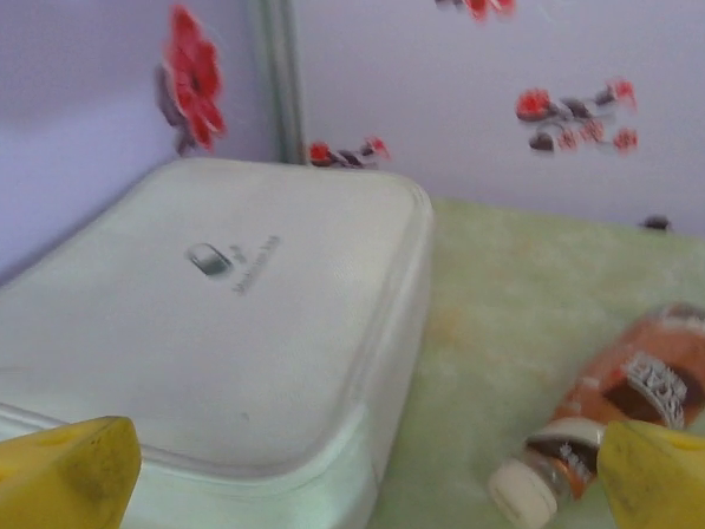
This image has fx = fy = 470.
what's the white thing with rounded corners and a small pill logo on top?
a medicine bag or case

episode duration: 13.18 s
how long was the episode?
13.18 s

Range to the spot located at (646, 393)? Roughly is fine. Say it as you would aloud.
twenty-four centimetres

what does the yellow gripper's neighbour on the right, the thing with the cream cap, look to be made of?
It looks like clear plastic with a printed label.

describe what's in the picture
Two yellow gripper tips frame a green marbled surface holding a pale rounded case and a container of brownish drink lying on its side, with red-flowered panels behind.

